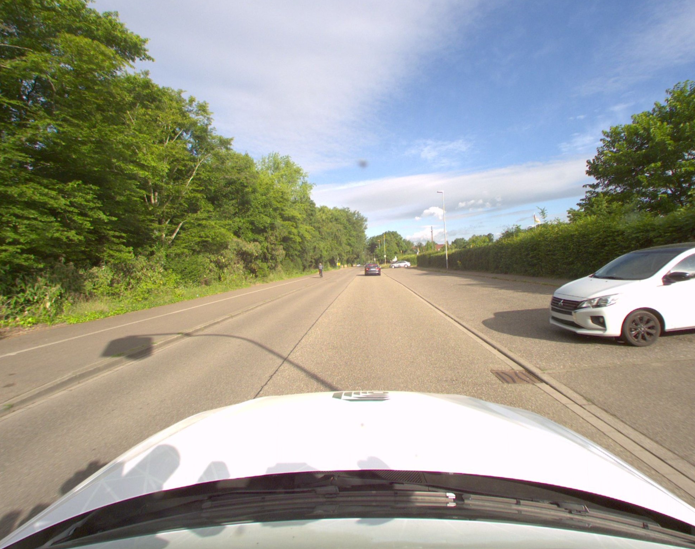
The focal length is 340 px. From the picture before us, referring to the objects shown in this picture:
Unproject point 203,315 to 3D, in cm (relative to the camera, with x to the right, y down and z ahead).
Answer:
(-465, 128, 1130)

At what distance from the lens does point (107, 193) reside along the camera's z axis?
1398 centimetres

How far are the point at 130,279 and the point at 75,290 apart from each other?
4034mm

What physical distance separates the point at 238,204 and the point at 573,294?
101 feet

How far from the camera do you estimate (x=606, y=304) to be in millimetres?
5358

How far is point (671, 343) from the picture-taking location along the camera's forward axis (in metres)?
5.19

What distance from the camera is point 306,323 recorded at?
28.5 ft

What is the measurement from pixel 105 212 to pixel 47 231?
349 cm

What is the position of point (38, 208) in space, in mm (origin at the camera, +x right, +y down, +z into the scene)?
(-10242, -2189, 11572)

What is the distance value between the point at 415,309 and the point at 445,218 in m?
27.1

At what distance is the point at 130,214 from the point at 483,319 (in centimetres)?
1561

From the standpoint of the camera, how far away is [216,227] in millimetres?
22214

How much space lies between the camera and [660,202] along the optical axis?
16319 mm

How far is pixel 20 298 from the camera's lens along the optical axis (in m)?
9.97

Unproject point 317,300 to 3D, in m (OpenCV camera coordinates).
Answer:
(-1.22, 1.06, 14.26)

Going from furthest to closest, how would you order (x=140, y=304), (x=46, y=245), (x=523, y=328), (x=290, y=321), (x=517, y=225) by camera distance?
(x=517, y=225) > (x=140, y=304) > (x=46, y=245) > (x=290, y=321) > (x=523, y=328)

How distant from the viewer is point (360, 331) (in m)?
7.54

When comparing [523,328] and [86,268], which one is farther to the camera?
[86,268]

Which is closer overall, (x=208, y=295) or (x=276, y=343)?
(x=276, y=343)

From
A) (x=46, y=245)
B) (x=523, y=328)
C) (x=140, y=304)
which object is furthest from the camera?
(x=140, y=304)

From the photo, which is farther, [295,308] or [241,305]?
[241,305]

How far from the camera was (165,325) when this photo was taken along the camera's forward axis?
374 inches

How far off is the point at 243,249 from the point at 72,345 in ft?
66.9
